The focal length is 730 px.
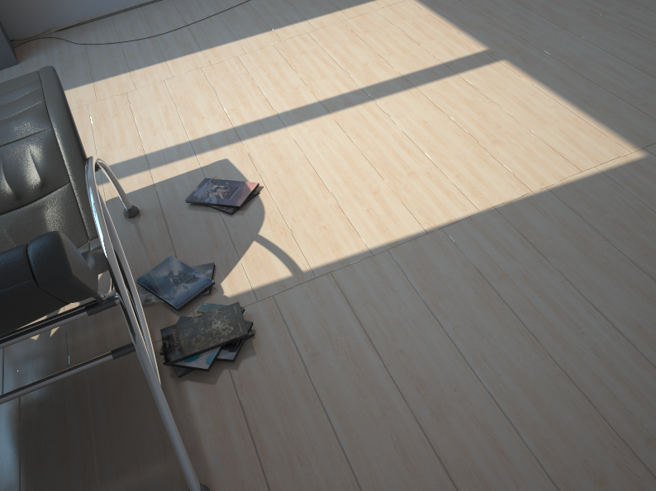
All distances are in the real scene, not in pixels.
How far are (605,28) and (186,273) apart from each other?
277 centimetres

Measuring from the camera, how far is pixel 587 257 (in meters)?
2.72

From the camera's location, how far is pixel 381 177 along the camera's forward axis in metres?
3.41

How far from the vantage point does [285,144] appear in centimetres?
382

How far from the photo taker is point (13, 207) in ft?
9.41

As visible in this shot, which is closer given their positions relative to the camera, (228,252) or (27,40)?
(228,252)

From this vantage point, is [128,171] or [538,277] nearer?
[538,277]

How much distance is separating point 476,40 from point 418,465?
291cm

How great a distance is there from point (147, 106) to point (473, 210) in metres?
2.34

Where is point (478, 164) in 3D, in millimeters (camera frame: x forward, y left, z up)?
(3329, -692, 372)

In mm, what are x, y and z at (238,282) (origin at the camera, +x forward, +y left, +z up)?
(3033, 367, -152)

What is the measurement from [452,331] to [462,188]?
856 millimetres

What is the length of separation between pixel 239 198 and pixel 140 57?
2198 mm

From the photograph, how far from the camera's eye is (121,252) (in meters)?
2.58

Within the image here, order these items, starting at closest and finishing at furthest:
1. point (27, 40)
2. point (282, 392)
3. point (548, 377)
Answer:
point (548, 377) < point (282, 392) < point (27, 40)

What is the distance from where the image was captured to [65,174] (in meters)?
2.88

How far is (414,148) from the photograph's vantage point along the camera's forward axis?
11.6 feet

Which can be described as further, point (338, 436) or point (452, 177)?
point (452, 177)

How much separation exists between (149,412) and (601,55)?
293 cm

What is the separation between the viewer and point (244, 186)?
11.6 feet

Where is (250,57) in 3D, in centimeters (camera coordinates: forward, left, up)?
(478, 50, 123)

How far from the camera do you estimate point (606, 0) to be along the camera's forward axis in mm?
4389

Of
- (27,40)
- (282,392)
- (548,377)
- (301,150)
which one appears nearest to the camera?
(548,377)
